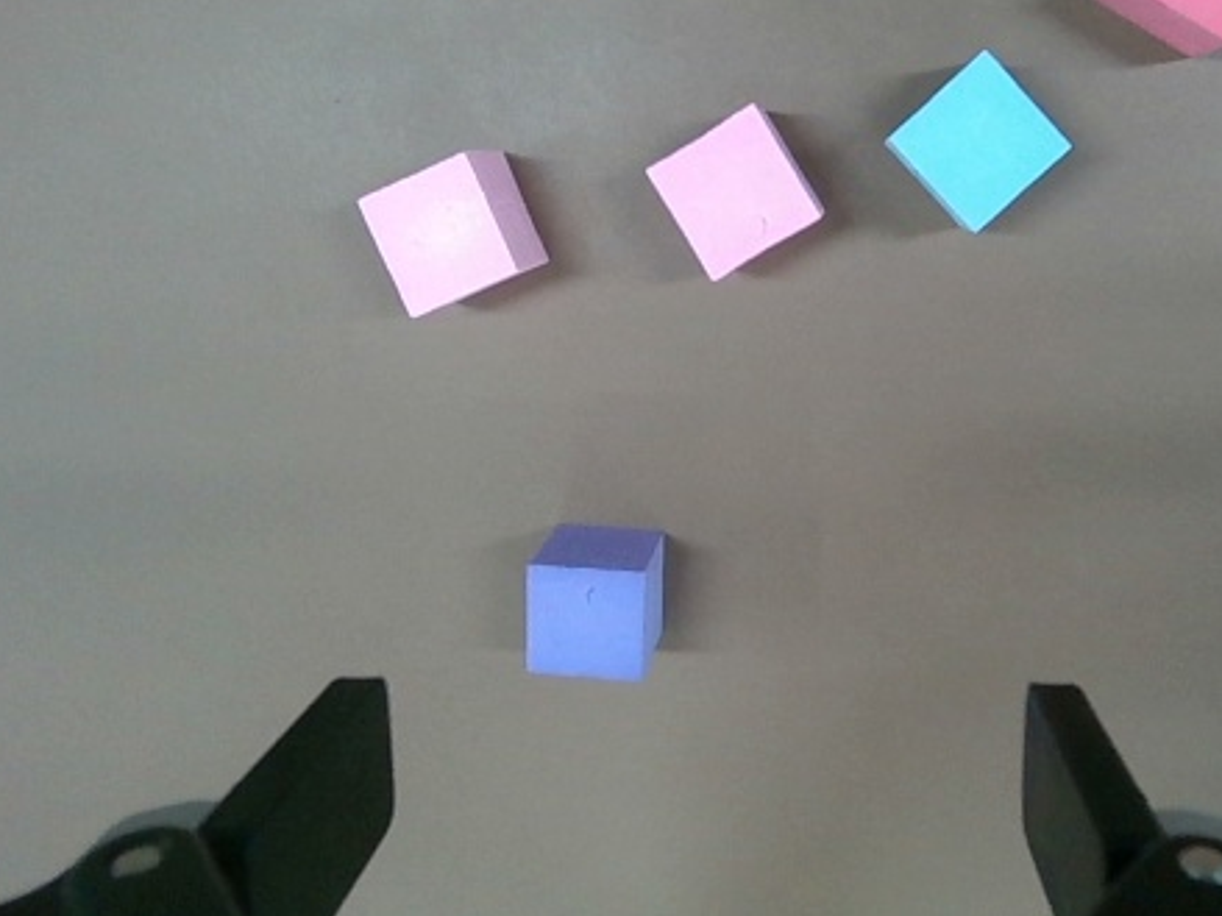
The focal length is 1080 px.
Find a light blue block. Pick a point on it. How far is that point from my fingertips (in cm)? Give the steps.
Where the fingertips would meet: at (706, 745), depth ≈ 16.4 cm
Light blue block: at (978, 143), depth ≈ 49.3 cm
Forward = object depth - fingertip depth = 49.3 - 16.4 = 32.9 cm
Right of the fingertips ≈ 10.4 cm
Down from the fingertips ≈ -15.1 cm
Distance = sqrt(forward^2 + right^2 + down^2) = sqrt(32.9^2 + 10.4^2 + (-15.1)^2) = 37.7 cm
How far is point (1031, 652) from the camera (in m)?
0.593
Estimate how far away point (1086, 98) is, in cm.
54.6
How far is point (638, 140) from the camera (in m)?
0.565
